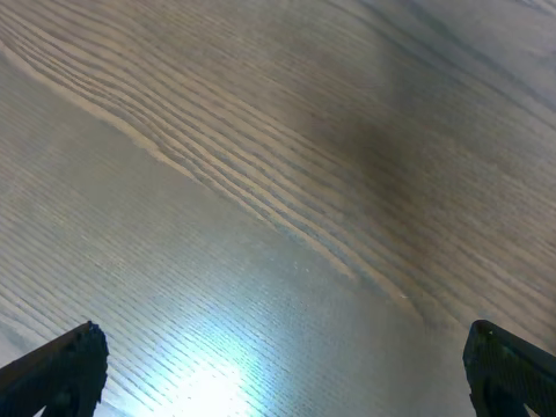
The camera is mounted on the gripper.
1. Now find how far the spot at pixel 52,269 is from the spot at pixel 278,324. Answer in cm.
~19.5 centimetres
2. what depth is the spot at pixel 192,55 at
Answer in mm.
~333 millimetres
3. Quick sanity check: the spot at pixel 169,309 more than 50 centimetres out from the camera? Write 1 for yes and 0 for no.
0
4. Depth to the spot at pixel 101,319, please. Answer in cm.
~30.7 centimetres
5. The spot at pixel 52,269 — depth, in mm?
~314 millimetres
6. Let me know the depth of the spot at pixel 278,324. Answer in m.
~0.302 metres
